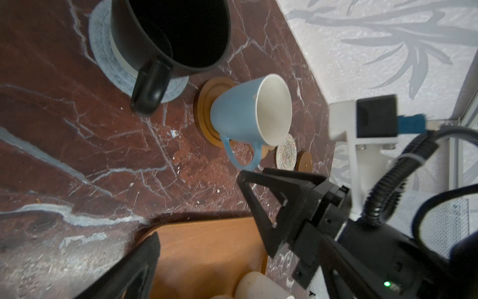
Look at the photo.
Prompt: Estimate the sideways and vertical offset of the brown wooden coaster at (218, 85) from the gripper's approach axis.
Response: left by 2.9 centimetres; up by 5.1 centimetres

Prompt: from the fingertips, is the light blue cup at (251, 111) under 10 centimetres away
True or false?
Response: false

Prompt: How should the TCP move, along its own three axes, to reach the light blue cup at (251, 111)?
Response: right by 1.7 centimetres; up by 3.8 centimetres; forward by 12.6 centimetres

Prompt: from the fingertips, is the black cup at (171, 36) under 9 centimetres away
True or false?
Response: false

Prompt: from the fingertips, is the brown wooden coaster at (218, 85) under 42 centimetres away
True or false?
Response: true

